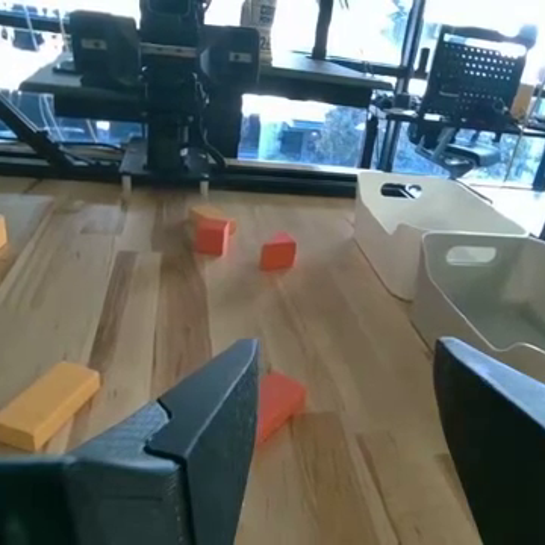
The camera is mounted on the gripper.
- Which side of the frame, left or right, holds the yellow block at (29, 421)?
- left
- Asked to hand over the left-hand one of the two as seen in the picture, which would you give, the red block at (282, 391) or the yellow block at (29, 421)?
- the yellow block
